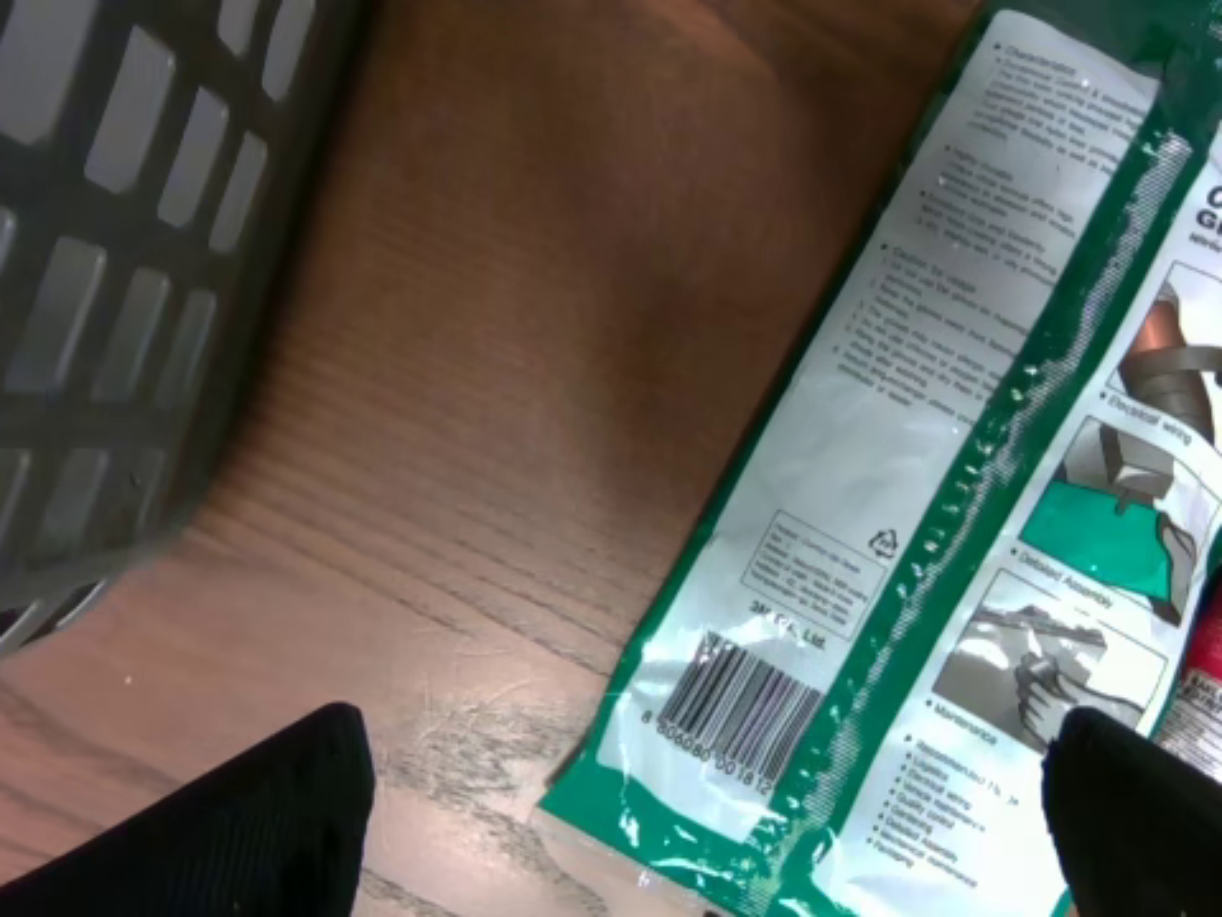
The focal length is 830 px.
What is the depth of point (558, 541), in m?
0.237
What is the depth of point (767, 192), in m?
0.241
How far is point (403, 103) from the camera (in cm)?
23.9
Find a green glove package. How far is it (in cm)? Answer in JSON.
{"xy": [1146, 220], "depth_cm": 22.4}
